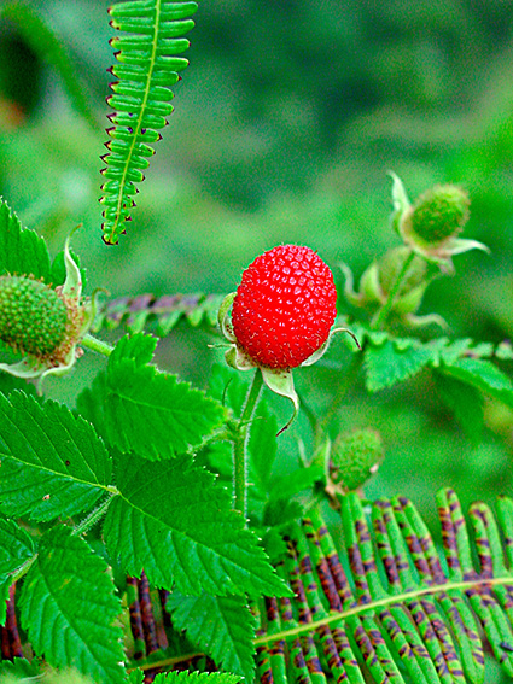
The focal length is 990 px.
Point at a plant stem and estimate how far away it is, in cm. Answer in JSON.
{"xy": [244, 445], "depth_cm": 15.5}
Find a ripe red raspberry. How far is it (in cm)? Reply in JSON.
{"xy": [284, 307], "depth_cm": 15.3}
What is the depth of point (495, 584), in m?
0.172
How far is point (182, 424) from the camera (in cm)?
13.6
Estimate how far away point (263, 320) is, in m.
0.153
